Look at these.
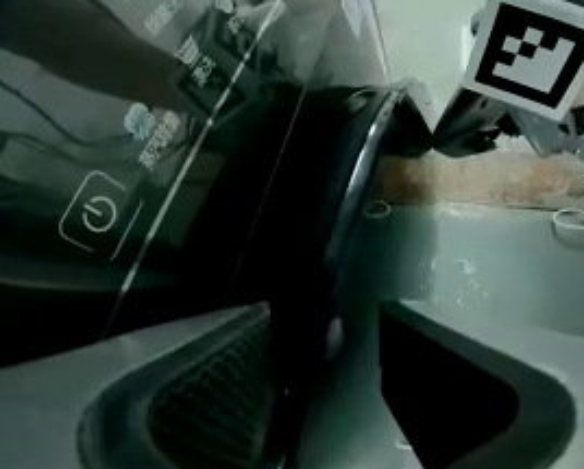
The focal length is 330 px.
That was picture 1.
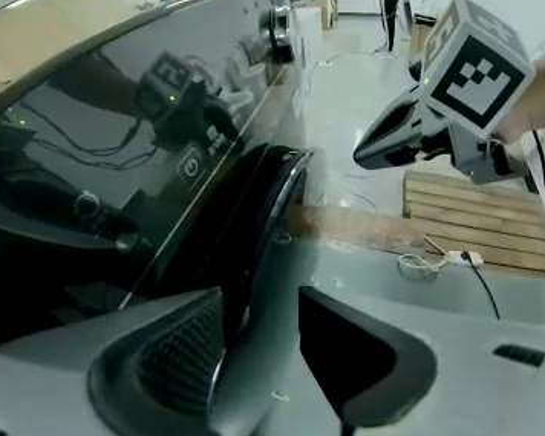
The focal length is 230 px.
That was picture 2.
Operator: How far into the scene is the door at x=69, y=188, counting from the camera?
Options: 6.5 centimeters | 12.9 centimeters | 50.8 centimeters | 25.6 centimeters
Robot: 6.5 centimeters
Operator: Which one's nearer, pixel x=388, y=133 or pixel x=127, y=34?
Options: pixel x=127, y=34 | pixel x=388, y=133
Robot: pixel x=127, y=34
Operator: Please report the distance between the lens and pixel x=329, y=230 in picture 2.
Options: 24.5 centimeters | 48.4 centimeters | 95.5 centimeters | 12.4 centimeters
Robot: 95.5 centimeters
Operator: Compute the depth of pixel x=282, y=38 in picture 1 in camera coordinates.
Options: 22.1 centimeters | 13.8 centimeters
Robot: 13.8 centimeters
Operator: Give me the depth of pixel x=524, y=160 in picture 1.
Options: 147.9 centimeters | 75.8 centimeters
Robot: 75.8 centimeters
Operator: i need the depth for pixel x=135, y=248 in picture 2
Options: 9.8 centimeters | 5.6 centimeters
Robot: 9.8 centimeters
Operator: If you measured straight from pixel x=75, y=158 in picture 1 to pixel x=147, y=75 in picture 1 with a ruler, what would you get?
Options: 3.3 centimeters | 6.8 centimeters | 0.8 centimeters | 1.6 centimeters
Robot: 3.3 centimeters
